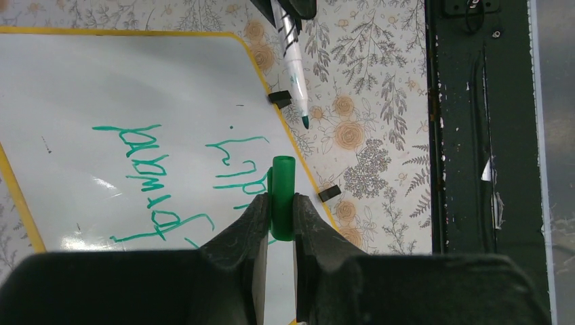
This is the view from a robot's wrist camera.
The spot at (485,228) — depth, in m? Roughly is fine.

0.38 m.

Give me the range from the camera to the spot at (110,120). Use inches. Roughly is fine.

10 in.

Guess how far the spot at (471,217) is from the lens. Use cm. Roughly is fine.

39 cm.

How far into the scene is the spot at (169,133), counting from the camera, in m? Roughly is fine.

0.29 m.

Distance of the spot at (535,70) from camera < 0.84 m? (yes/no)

Yes.

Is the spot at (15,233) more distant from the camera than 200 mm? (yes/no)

Yes.

